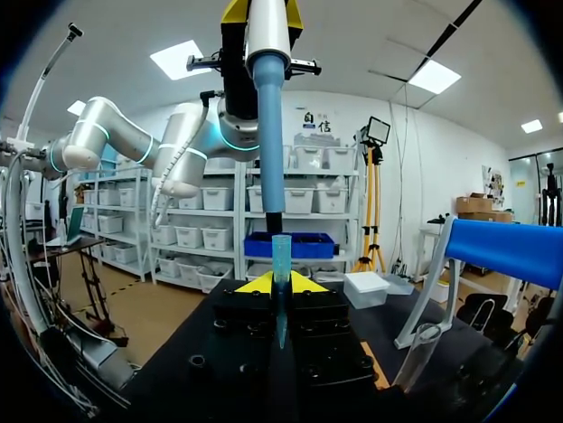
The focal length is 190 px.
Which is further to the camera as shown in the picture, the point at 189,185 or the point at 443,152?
the point at 443,152

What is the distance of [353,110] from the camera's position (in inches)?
87.99

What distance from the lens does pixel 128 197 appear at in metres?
1.861

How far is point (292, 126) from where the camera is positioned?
2282 mm

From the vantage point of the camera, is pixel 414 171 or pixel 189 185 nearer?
pixel 189 185

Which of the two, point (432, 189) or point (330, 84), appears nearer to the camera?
point (330, 84)

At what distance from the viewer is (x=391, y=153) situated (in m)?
2.227

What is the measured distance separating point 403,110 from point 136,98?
4.234m

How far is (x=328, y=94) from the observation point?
88.31 inches

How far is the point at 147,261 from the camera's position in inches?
82.40

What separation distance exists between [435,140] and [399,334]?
10.758ft

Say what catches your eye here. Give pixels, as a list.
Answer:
- translucent teal test tube [281, 265]

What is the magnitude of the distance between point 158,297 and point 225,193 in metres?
1.383

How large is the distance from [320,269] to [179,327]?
1988 mm

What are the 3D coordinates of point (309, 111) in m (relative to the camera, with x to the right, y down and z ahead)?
(0.371, -1.321, 2.265)

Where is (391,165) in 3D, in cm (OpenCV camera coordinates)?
(150.2, -60.9, 223.3)

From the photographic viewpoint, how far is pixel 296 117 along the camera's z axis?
227.5 centimetres

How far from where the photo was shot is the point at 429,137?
219.7 cm
